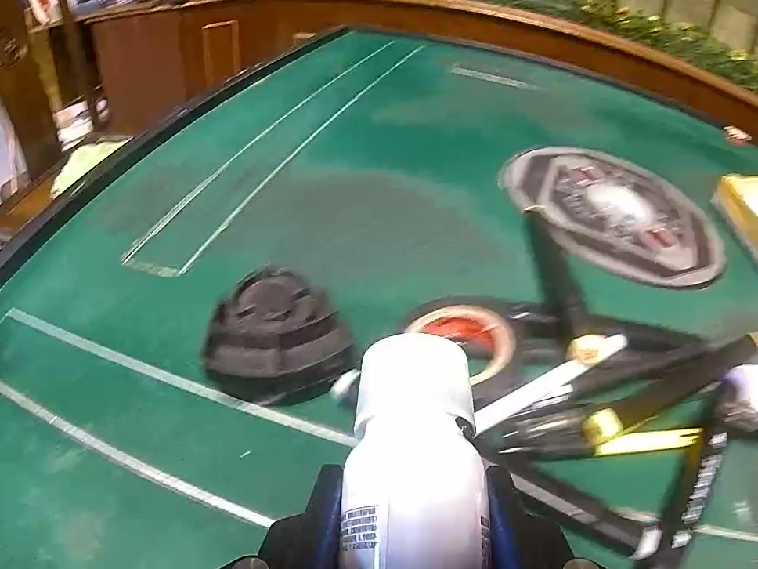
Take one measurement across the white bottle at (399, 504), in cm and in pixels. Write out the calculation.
Actual size ≈ 3.2 cm
Edge pixels: (341, 504), (487, 504)
Apparent size = 487 - 341 = 146 px
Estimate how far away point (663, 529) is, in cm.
17.1
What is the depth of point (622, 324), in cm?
23.5
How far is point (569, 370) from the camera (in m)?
0.205
